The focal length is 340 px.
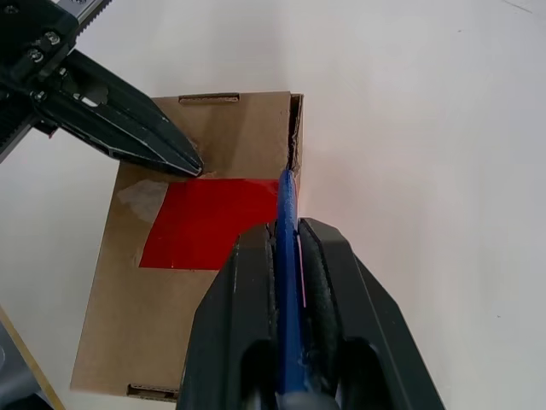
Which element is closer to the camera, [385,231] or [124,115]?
[124,115]

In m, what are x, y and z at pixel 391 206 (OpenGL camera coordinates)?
(0.075, -0.002, -0.205)

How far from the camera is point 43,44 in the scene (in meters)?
0.13

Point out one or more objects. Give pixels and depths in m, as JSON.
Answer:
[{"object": "blue cutter", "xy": [287, 219], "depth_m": 0.093}]

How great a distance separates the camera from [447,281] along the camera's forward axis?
18.7cm

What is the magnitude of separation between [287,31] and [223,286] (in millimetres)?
251

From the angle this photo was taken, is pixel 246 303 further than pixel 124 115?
No

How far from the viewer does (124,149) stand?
0.467ft

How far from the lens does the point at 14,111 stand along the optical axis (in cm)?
13.3

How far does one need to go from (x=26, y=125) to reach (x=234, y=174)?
8.9 cm

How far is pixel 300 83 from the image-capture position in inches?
9.71

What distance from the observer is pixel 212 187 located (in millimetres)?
157

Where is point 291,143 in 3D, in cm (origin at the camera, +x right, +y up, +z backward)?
(1.1, 2.8, -16.3)

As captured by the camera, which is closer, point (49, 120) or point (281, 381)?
point (281, 381)

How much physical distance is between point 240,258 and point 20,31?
0.13m

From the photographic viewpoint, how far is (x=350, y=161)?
0.22 metres

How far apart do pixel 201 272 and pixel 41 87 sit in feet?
0.32

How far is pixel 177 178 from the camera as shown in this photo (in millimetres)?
162
